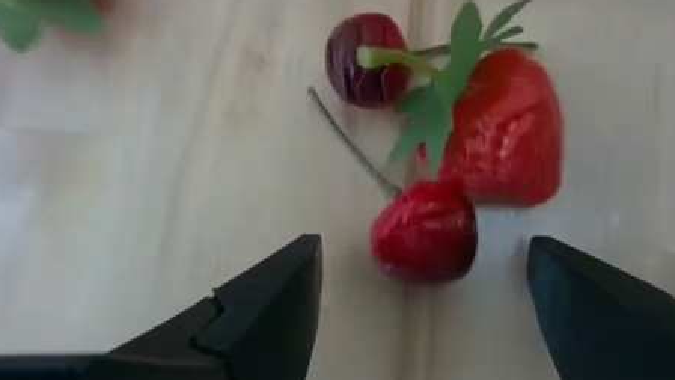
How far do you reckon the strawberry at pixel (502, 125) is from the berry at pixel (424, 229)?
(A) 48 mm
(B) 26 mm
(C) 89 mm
B
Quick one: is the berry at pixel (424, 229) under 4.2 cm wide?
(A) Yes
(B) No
A
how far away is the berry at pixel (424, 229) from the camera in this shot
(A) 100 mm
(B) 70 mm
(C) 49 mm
A
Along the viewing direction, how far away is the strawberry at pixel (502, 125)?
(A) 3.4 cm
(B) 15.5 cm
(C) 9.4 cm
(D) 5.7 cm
C
